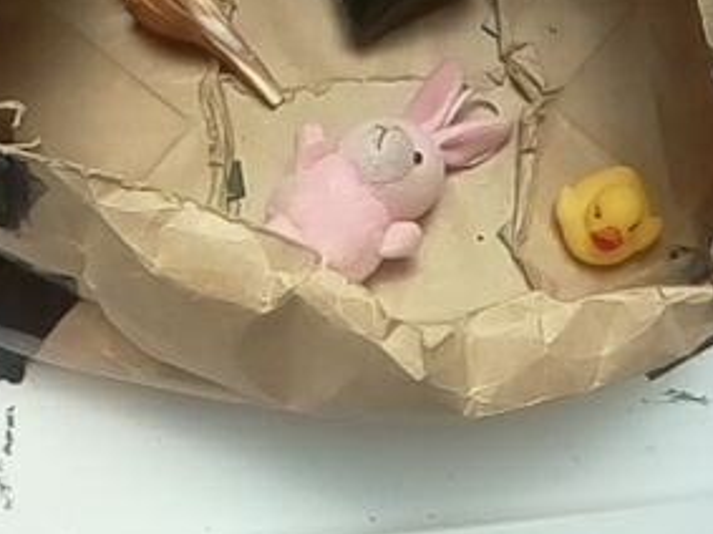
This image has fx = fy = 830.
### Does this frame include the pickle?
no

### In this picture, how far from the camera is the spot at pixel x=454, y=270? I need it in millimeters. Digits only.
307

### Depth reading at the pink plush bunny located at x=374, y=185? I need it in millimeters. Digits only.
280

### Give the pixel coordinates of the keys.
no keys in view

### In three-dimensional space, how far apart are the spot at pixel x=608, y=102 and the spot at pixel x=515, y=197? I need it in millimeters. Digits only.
50

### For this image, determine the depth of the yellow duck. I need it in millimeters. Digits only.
290

